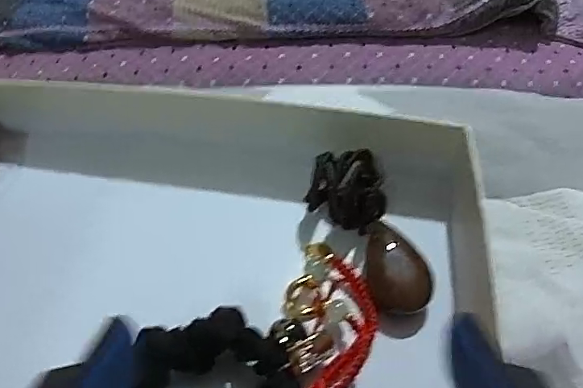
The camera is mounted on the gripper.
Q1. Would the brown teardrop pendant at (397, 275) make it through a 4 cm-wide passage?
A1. Yes

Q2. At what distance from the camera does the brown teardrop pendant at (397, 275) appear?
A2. 17.2 cm

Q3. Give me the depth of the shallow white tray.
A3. 20.5 cm

